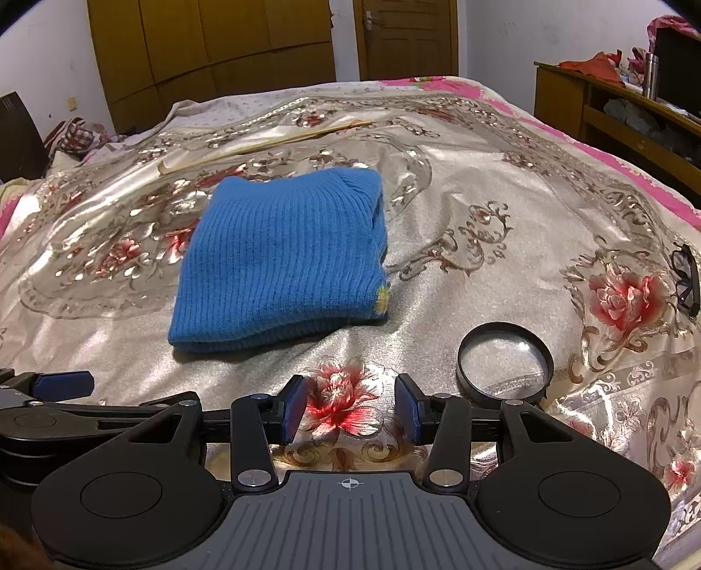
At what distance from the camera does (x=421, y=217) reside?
31.4 cm

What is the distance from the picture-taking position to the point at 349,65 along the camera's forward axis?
213.5 centimetres

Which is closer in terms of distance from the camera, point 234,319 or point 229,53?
point 234,319

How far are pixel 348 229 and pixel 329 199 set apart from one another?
0.145ft

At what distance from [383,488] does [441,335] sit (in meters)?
0.166

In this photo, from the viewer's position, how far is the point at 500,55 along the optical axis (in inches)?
69.69

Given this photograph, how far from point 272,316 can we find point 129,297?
19.5cm

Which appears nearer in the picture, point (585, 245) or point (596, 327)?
point (596, 327)

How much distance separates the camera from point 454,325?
0.218 m

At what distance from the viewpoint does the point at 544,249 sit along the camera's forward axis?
0.924 feet

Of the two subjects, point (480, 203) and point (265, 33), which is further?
point (265, 33)

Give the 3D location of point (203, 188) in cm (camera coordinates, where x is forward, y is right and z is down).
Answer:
(44.4, -22.5, -17.4)

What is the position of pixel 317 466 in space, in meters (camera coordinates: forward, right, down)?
(0.166, -0.018, 0.091)

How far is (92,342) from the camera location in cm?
24.8

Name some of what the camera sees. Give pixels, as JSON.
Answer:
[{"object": "magnifying glass", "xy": [504, 362]}, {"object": "wooden desk", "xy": [614, 110]}]

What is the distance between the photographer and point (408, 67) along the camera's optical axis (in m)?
2.269

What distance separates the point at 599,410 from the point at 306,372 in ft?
0.598

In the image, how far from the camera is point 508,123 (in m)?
0.627
